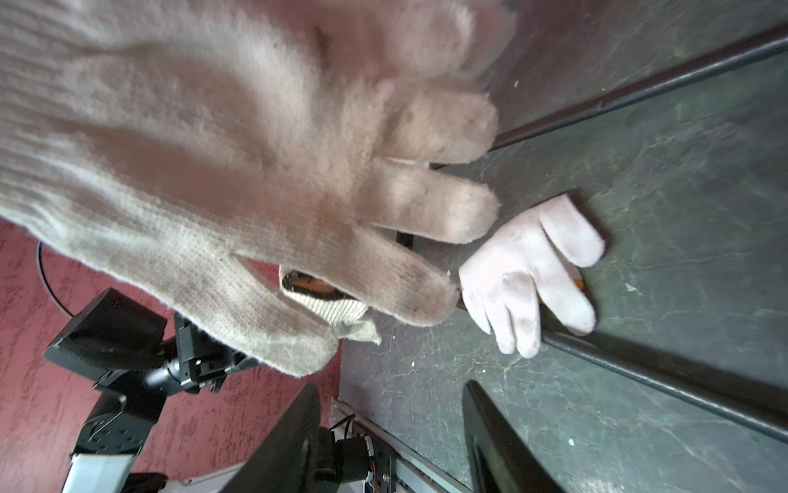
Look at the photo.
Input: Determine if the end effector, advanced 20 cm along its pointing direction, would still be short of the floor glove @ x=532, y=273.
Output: no
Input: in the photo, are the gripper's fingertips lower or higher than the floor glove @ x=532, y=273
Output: lower
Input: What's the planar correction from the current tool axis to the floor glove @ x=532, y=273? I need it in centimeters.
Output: right: 13.1 cm and down: 5.1 cm
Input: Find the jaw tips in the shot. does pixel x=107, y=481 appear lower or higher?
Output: lower
